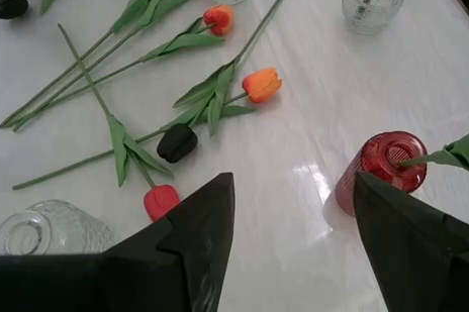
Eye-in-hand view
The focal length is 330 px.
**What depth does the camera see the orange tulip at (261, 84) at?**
374 mm.

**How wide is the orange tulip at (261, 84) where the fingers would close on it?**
39 mm.

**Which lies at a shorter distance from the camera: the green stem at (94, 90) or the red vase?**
The red vase.

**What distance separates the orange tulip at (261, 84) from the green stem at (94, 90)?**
212 mm.

